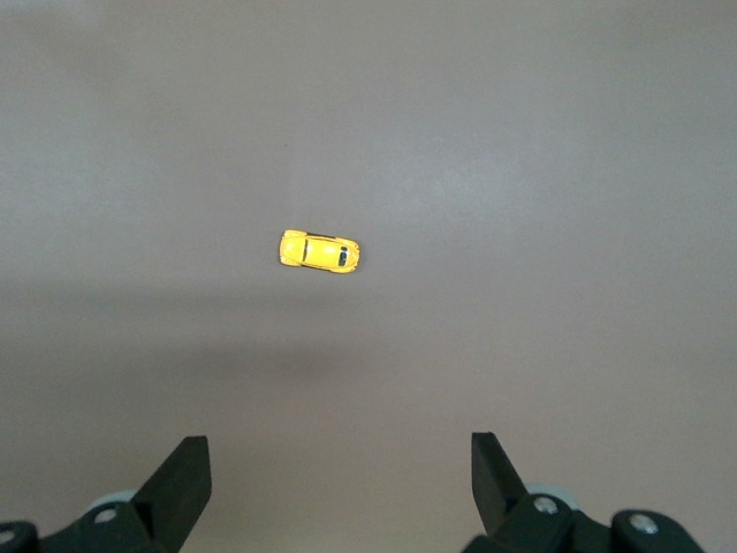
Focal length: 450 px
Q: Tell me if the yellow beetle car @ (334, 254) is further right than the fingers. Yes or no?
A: No
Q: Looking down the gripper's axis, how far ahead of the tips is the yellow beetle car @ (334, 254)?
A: The along-axis distance from the fingertips to the yellow beetle car @ (334, 254) works out to 423 mm.
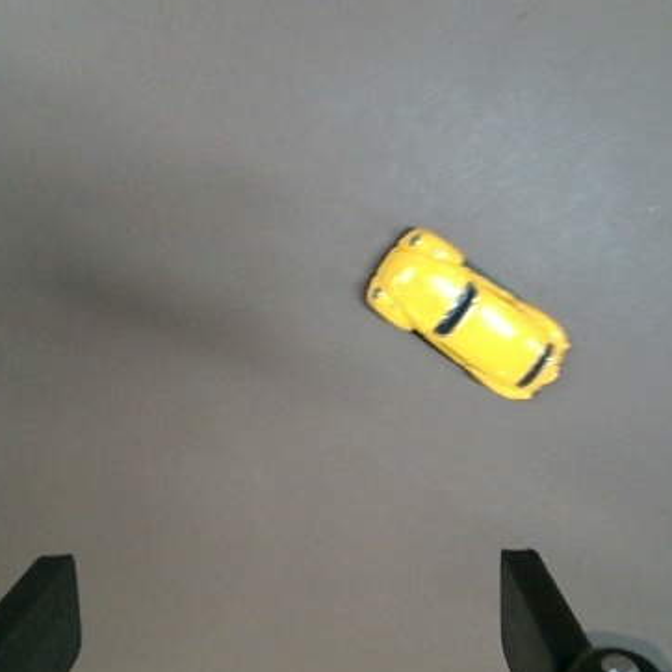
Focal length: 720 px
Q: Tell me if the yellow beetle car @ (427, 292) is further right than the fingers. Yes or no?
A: Yes
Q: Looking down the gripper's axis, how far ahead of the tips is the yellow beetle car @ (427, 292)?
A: The along-axis distance from the fingertips to the yellow beetle car @ (427, 292) works out to 177 mm.
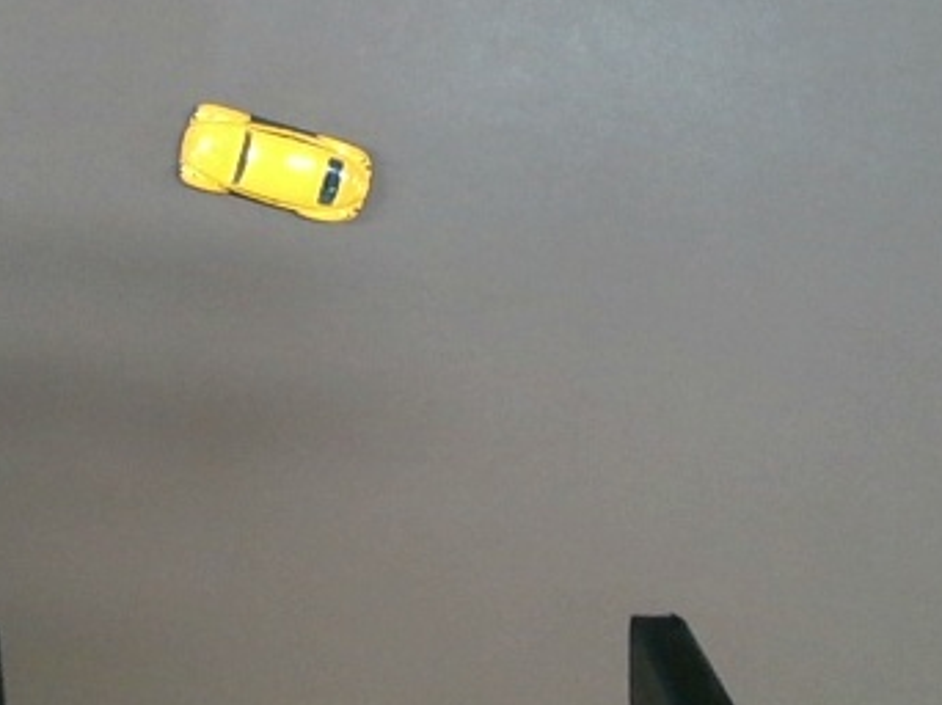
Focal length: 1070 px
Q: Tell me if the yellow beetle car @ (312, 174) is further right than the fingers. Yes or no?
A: No
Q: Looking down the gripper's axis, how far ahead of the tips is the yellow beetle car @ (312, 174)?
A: The along-axis distance from the fingertips to the yellow beetle car @ (312, 174) works out to 421 mm.
